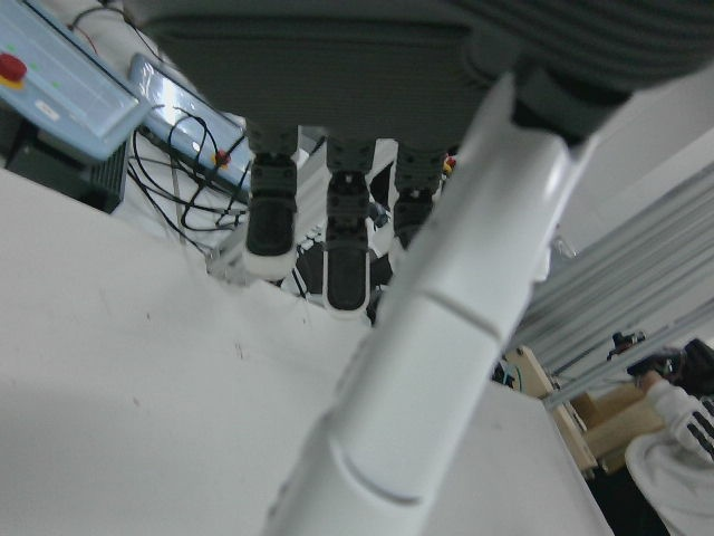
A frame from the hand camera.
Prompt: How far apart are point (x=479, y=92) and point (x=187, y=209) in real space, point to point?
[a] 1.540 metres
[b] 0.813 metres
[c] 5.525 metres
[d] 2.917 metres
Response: b

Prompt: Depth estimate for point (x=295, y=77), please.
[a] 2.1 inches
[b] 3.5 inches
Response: b

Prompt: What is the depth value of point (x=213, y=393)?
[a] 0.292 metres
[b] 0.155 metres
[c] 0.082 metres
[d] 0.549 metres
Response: d

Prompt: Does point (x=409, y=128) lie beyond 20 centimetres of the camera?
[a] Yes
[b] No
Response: b

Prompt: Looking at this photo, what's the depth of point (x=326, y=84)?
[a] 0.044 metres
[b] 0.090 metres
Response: b

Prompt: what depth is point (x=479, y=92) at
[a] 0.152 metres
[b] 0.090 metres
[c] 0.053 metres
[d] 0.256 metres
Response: b

